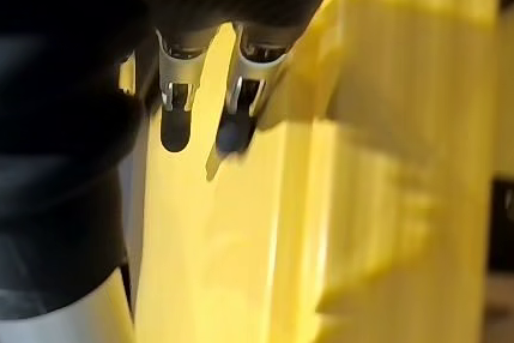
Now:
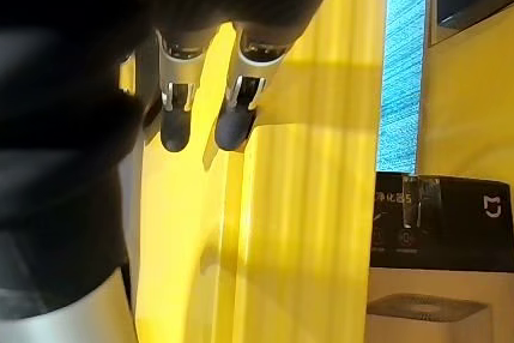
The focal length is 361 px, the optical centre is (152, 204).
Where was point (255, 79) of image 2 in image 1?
on the gripper
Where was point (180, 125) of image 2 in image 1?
on the gripper
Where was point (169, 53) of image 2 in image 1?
on the gripper
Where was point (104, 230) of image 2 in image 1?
on the gripper
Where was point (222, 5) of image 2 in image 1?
on the gripper
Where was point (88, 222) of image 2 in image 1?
on the gripper
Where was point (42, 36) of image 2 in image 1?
on the gripper
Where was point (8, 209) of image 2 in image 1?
on the gripper
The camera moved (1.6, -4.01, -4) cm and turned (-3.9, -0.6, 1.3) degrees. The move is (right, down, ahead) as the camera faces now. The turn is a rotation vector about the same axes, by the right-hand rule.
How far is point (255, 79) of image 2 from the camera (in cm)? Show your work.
In image 1: it moves with the camera, so can't triangulate
Estimated depth ≈ 11.8 cm
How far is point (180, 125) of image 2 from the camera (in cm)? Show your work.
In image 1: it moves with the camera, so can't triangulate
Estimated depth ≈ 15.9 cm
